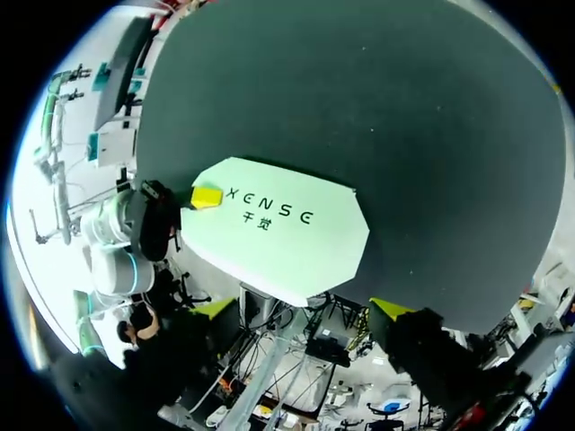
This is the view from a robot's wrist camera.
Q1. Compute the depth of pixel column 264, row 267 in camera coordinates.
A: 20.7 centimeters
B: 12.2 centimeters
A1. A: 20.7 centimeters

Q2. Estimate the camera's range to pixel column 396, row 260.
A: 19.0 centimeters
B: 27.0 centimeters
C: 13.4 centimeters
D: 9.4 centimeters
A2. B: 27.0 centimeters

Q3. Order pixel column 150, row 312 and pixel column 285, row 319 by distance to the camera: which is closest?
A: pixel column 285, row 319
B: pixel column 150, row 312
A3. A: pixel column 285, row 319

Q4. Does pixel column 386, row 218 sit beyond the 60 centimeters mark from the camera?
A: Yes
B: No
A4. B: No

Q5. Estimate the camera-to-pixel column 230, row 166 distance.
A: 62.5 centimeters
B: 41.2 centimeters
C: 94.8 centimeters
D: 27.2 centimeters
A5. D: 27.2 centimeters

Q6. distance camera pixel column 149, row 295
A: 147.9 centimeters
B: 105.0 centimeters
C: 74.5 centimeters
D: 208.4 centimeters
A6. A: 147.9 centimeters

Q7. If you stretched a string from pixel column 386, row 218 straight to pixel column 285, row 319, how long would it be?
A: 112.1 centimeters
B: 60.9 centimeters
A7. A: 112.1 centimeters

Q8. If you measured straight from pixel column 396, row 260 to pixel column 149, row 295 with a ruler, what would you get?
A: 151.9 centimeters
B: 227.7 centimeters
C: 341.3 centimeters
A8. B: 227.7 centimeters

